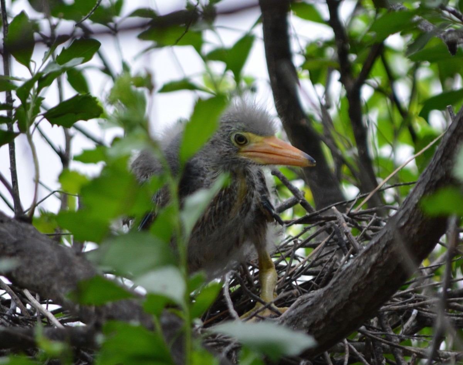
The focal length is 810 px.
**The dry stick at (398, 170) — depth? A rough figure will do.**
0.66 meters

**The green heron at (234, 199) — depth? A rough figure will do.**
0.76 meters

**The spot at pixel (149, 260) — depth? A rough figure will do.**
0.40 meters

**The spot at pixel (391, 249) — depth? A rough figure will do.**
0.52 meters

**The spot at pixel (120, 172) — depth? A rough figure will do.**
0.40 meters

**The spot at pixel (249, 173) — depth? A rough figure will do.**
0.79 meters

